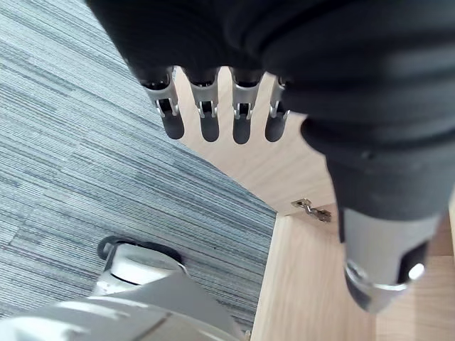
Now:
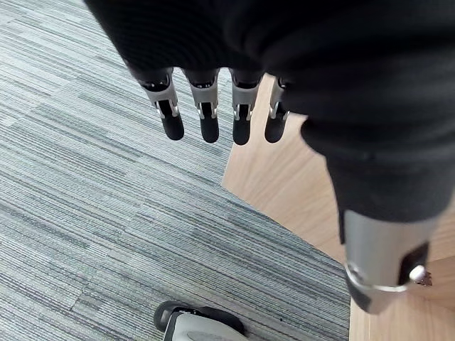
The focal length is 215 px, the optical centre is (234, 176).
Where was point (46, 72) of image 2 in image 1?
out of view
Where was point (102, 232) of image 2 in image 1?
[35, 171]
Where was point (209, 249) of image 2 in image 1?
[153, 191]
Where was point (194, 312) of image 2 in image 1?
[136, 244]
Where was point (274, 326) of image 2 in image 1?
[208, 253]
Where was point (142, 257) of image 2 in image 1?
[82, 197]
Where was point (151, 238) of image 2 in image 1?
[91, 179]
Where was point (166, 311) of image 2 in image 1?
[108, 243]
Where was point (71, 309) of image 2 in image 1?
[9, 244]
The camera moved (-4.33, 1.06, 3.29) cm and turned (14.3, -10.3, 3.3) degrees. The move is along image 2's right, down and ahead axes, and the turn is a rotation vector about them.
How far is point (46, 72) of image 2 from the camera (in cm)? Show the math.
In image 1: out of view, so can't triangulate
Depth: about 78.0 cm
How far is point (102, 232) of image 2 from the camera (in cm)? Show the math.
In image 1: (35, 171)
Lens distortion: small
With the camera's turn undone = (35, 171) rotated by (-14.3, 10.3, -3.3) degrees = (94, 232)
Disparity in x = 94 - 102 = -8 px, too small to triangulate
Depth: about 52.7 cm
